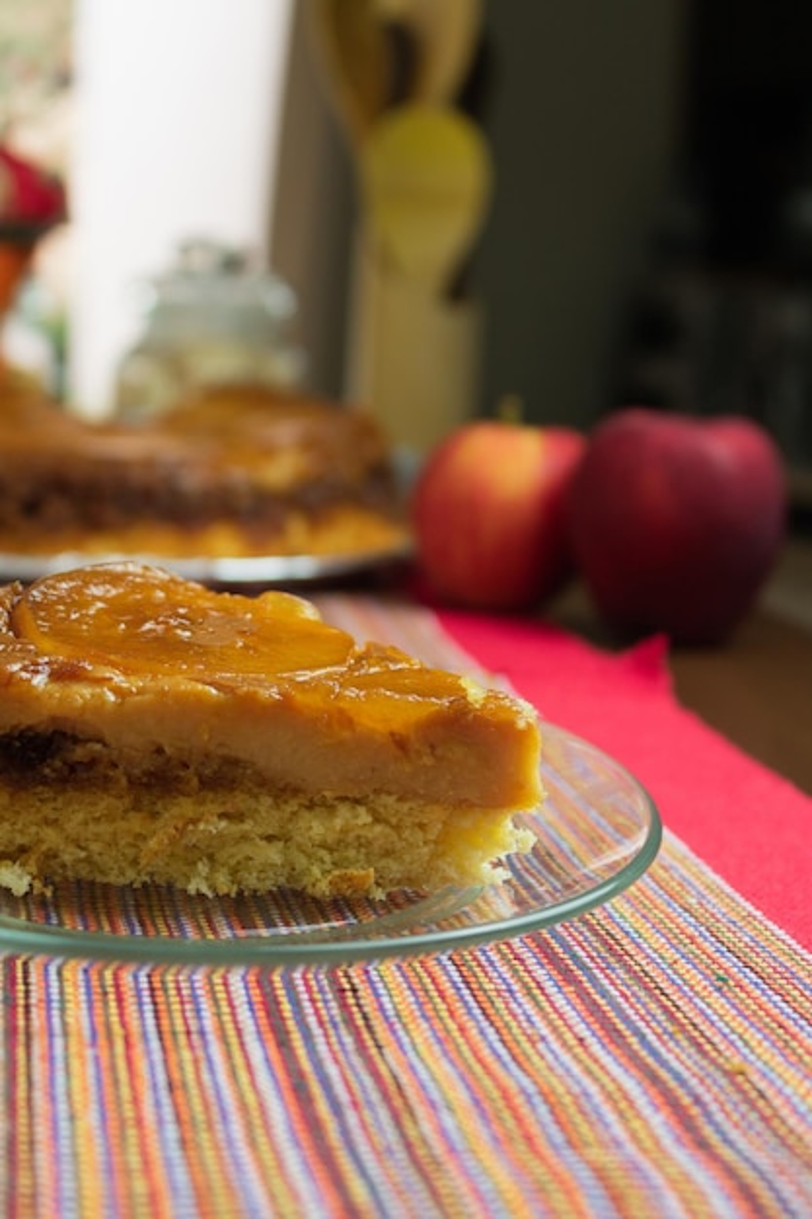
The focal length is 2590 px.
the red apple seen at <676, 520> depth (from camera) ... 822 mm
width of the red apple seen at <676, 520> in scene ... 70 mm
